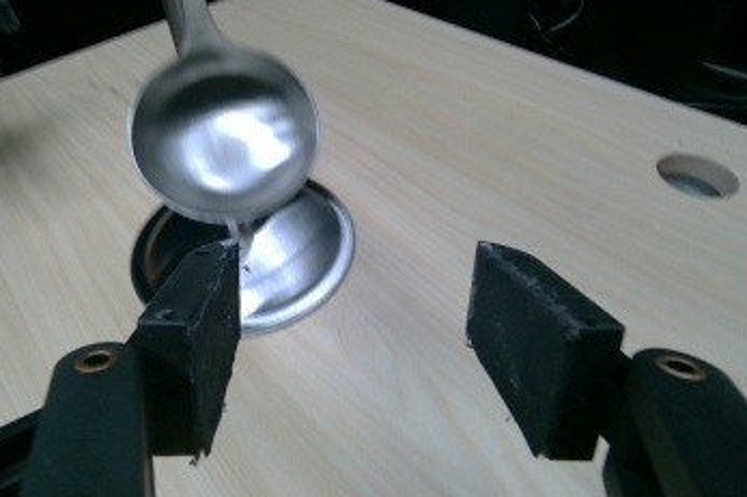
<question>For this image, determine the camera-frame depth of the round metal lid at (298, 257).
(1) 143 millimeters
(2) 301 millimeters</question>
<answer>2</answer>
